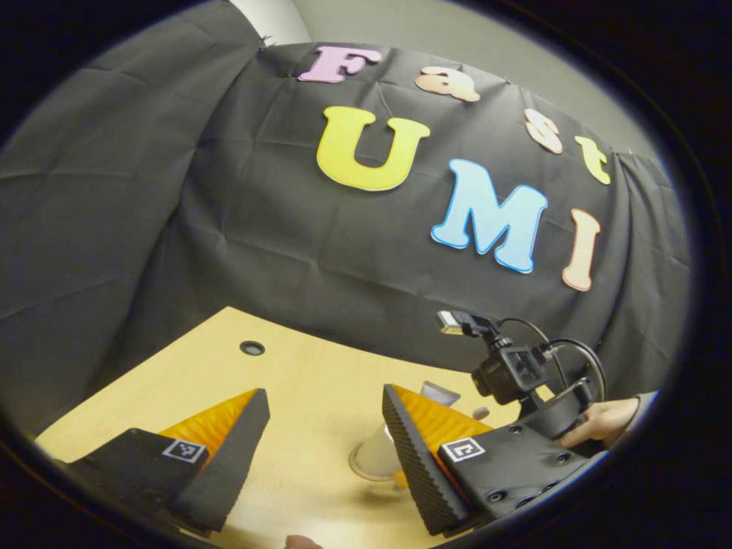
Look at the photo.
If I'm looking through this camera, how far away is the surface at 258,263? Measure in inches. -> 29.5 inches
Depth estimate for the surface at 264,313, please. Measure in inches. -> 30.6 inches
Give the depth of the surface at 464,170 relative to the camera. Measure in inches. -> 28.4 inches
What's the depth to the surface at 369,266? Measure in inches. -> 30.1 inches
